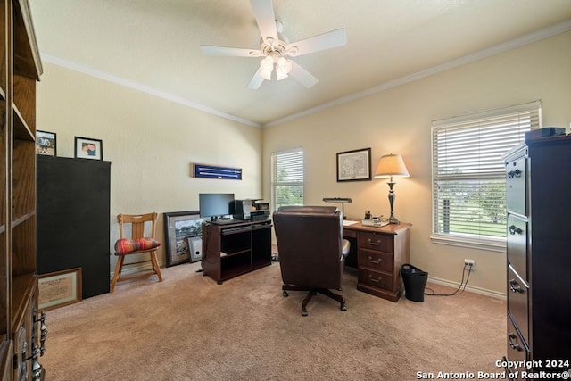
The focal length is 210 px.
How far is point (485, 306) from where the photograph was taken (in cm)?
209

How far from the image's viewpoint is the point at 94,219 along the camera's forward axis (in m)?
2.31

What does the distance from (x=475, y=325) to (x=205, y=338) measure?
2.28 m

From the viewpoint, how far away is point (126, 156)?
9.65 feet

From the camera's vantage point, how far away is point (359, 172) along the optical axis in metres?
3.23

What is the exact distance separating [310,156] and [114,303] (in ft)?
10.9

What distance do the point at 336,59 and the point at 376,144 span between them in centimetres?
129

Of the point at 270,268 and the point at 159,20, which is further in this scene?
the point at 270,268

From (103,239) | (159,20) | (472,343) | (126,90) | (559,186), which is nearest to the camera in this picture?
(559,186)

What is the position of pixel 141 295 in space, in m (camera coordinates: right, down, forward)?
(-1.61, 1.17, 2.36)

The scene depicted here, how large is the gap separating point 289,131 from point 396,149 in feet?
6.78

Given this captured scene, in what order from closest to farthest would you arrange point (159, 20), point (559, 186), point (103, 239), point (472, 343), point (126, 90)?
point (559, 186)
point (472, 343)
point (159, 20)
point (103, 239)
point (126, 90)

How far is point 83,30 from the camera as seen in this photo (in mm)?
2000

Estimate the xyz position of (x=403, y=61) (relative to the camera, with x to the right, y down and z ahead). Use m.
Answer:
(1.38, -1.51, 2.46)

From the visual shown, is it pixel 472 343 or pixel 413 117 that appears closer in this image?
pixel 472 343

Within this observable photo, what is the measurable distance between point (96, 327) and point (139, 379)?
84 centimetres

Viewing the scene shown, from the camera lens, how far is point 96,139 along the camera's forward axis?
2.70 m

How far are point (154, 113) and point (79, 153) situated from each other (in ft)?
3.57

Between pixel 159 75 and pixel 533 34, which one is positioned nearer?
pixel 533 34

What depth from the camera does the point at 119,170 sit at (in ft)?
9.45

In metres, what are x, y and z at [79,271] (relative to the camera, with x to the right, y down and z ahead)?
(-2.16, 0.85, 2.22)

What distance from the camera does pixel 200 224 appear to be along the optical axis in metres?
3.64

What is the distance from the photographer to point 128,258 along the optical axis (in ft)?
9.59
